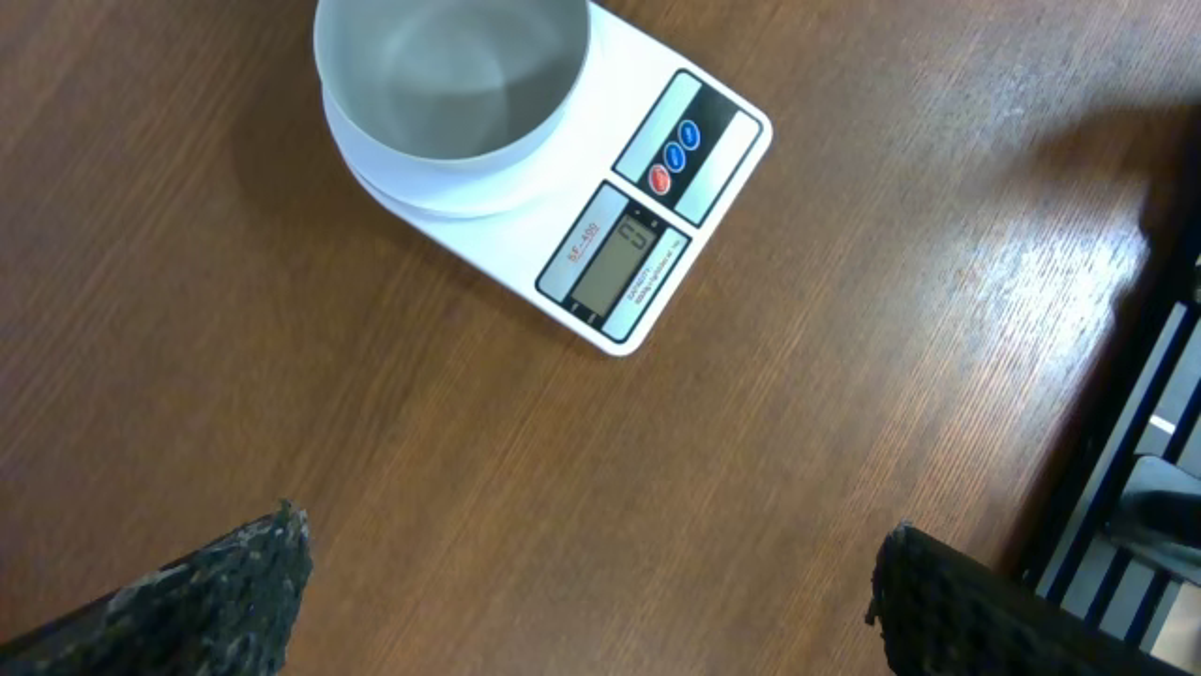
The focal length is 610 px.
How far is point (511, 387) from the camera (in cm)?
32.8
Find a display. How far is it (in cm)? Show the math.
Position in the image: (614, 263)
Edge pixels: (588, 305), (641, 224)
Size in the image = √((641 - 588)² + (305 - 224)²) = 97 px
True size ≈ 5.1 cm
Depth = focal length × true size / size in the image = 610 × 5.1 / 97 = 32.1 cm
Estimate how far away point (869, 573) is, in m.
0.314
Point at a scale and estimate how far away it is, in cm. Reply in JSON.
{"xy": [582, 224], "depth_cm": 31.4}
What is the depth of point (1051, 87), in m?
0.339
